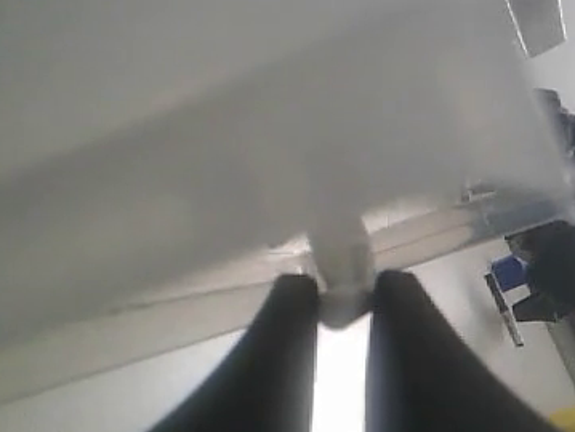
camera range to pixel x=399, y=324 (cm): 10
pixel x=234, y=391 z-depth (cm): 8
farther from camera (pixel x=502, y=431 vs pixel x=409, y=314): pixel x=409, y=314
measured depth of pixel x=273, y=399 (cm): 8
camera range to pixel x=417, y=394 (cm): 8
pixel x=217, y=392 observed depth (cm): 8
